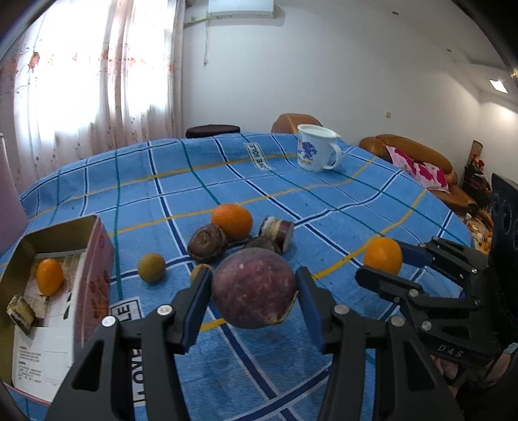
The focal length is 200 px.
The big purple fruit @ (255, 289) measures 48 mm across.
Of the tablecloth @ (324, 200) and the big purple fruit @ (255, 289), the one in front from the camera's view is the big purple fruit.
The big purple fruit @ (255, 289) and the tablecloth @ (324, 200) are 255 mm apart.
